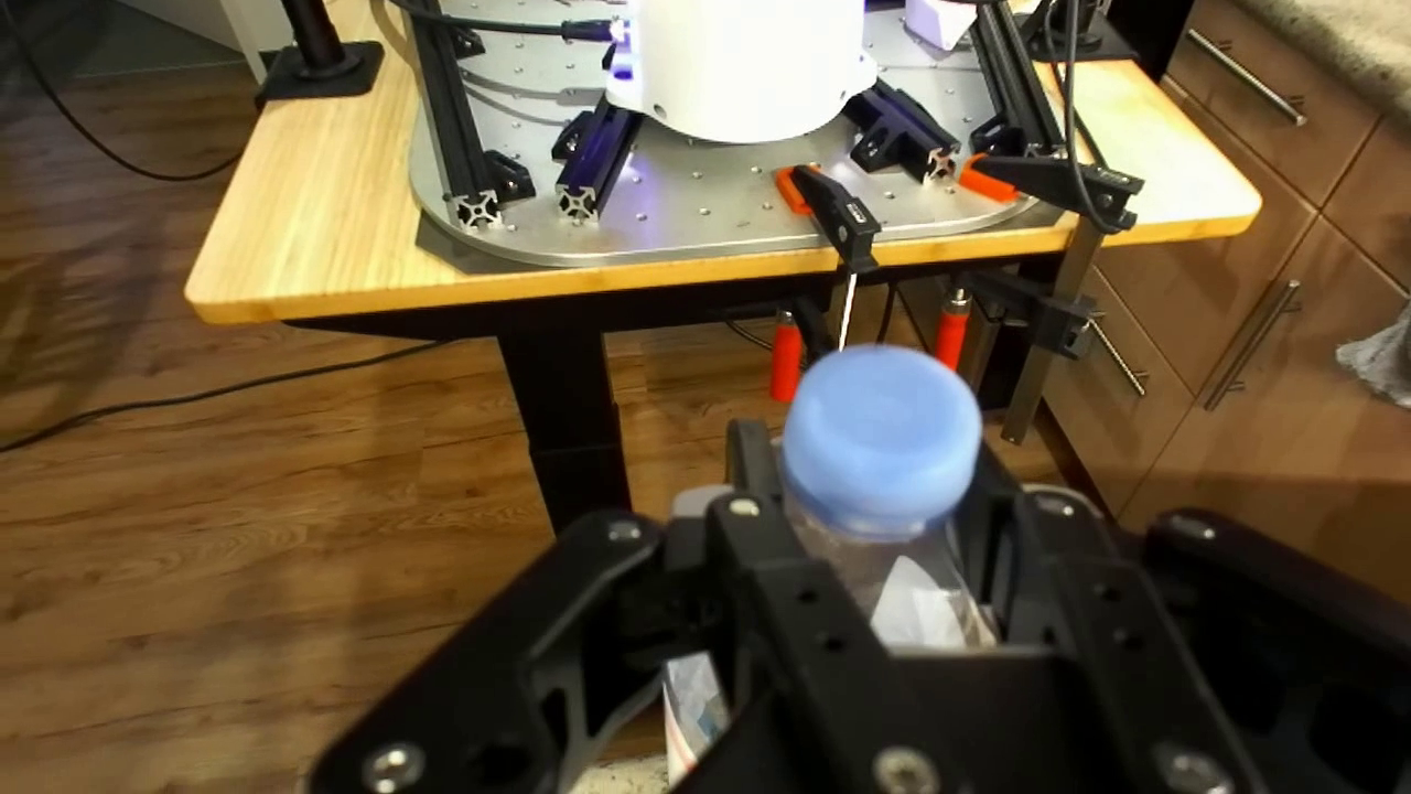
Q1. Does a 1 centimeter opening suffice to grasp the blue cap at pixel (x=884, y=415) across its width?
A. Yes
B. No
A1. B

